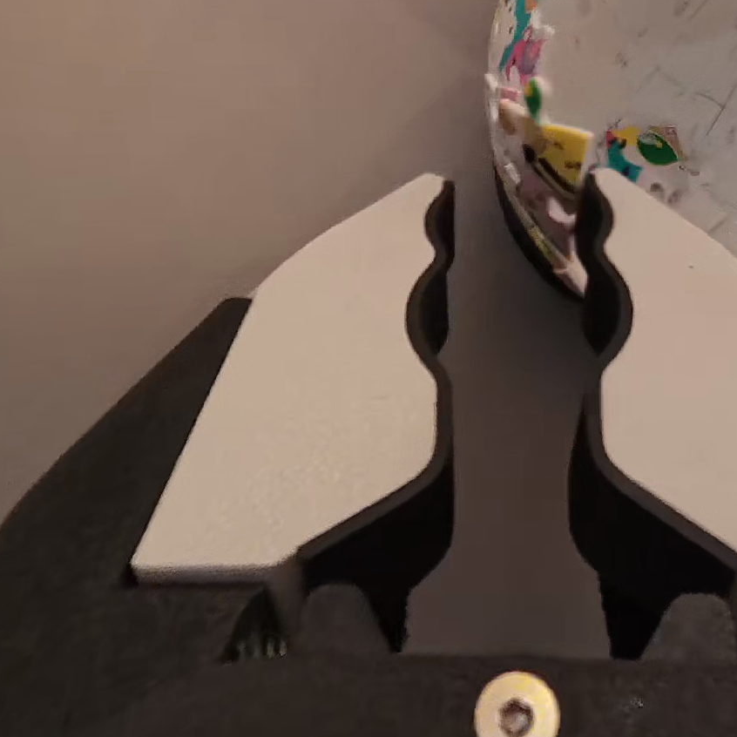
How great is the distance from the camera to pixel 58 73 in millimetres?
188

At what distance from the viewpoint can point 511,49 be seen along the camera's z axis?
123 mm

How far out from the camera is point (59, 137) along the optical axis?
0.188m

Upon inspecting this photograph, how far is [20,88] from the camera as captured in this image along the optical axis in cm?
18.7

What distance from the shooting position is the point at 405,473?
75 mm

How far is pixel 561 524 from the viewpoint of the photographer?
0.199 metres

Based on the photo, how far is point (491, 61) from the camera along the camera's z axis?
0.134m

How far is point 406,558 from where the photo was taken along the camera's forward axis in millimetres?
78

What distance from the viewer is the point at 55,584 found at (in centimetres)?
7.3
